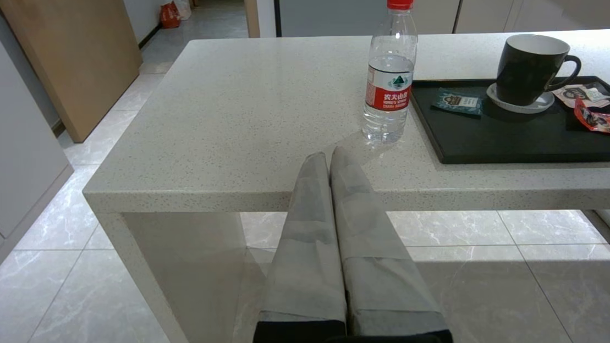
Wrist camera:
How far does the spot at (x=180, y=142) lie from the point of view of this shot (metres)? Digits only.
0.56
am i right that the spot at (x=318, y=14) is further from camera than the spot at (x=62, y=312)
Yep.
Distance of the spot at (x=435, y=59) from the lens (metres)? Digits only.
0.82
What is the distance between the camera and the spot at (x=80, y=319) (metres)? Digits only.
1.26
